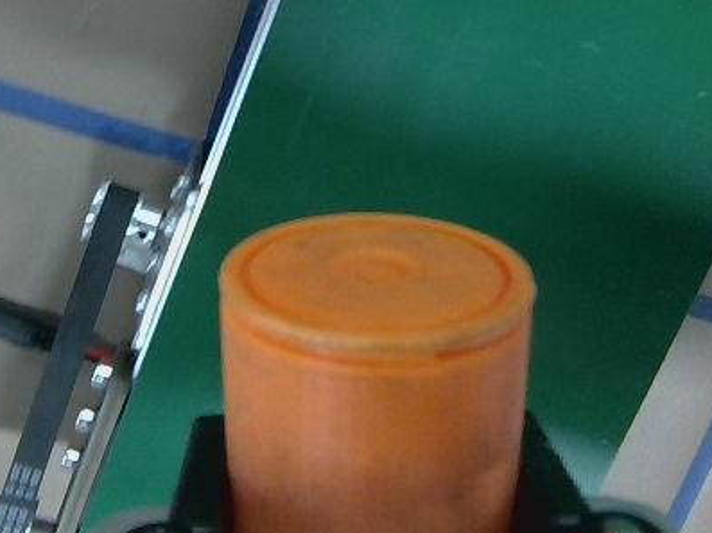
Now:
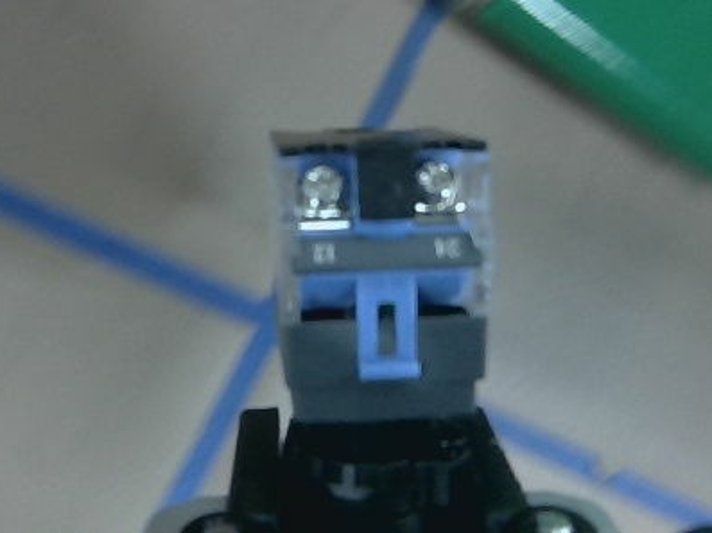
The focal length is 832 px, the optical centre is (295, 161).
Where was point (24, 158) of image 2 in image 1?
out of view
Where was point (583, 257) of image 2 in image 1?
out of view
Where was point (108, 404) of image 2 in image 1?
out of view
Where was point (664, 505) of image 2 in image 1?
out of view
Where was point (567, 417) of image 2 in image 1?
out of view
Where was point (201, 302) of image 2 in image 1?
out of view
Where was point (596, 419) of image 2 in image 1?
out of view
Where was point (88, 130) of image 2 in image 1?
out of view
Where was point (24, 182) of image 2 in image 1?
out of view
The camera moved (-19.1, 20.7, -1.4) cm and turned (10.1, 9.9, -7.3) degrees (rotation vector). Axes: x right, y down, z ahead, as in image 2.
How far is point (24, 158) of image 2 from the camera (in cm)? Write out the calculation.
Match in image 1: out of view, so can't triangulate
Depth by eye ≈ 26.3 cm
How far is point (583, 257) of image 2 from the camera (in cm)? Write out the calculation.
Match in image 1: out of view, so can't triangulate
Depth by eye ≈ 31.9 cm
